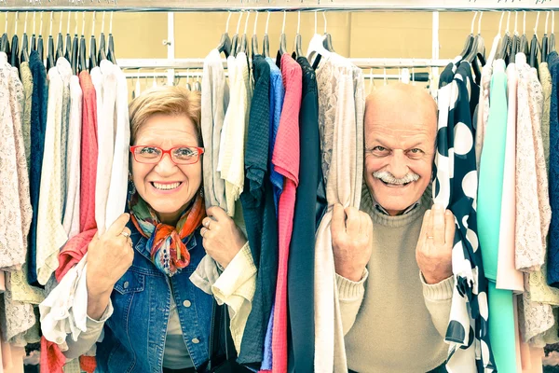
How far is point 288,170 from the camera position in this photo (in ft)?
5.96

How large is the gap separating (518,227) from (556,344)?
0.71 meters

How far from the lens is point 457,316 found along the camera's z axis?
190 cm

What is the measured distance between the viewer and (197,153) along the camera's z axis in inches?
79.8

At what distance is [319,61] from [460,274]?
0.79 meters

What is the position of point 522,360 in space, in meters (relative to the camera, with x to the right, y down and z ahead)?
(0.74, 0.53, 2.01)

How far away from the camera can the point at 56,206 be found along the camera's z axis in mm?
1938

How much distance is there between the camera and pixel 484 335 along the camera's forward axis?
74.2 inches

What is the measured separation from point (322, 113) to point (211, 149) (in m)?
0.36

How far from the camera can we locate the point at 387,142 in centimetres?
201

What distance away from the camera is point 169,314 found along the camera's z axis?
6.95 ft

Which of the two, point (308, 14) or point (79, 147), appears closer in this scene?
point (79, 147)

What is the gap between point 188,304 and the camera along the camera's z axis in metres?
2.14

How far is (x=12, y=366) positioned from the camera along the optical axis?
205 cm

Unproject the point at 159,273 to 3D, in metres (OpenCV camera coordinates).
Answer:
(-0.39, 0.28, 2.14)

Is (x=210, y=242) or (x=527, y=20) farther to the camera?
(x=527, y=20)

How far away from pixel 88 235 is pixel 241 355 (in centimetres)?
59

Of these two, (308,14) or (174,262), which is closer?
(174,262)

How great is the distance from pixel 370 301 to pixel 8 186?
3.87ft

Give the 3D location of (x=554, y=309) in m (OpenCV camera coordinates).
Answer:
(0.83, 0.37, 1.99)

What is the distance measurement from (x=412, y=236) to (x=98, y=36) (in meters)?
2.91
